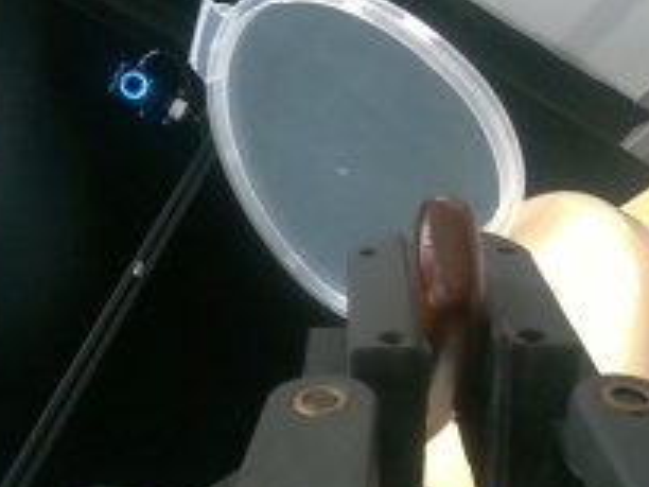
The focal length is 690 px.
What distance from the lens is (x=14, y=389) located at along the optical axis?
3.778 ft

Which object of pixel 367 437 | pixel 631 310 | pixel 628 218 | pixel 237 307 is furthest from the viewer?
pixel 237 307

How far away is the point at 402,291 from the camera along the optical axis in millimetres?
92

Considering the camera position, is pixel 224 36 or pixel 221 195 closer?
pixel 224 36

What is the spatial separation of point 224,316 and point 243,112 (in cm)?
105.7

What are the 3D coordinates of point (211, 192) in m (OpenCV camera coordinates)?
(-0.224, -0.102, 1.413)

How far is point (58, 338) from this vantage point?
120.7 cm

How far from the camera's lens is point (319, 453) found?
6.3 centimetres

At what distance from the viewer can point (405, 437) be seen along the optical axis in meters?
0.080

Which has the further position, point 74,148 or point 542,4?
point 542,4

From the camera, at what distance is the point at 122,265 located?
51.05 inches

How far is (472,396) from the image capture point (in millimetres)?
88

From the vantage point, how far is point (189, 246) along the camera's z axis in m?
1.351

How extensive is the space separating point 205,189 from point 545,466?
136.5 centimetres

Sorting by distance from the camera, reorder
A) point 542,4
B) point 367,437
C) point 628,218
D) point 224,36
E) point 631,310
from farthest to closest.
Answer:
point 542,4 > point 224,36 > point 628,218 > point 631,310 > point 367,437

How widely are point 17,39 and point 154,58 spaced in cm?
26.1

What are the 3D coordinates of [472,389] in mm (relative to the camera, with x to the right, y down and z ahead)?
(19, 19, 88)

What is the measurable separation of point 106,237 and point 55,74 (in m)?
0.363

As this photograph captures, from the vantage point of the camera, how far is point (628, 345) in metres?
0.156

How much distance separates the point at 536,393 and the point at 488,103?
13.1cm

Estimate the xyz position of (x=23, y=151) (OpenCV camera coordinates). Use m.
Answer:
(-0.557, -0.172, 1.328)

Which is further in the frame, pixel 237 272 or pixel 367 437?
pixel 237 272

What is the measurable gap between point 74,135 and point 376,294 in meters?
1.389
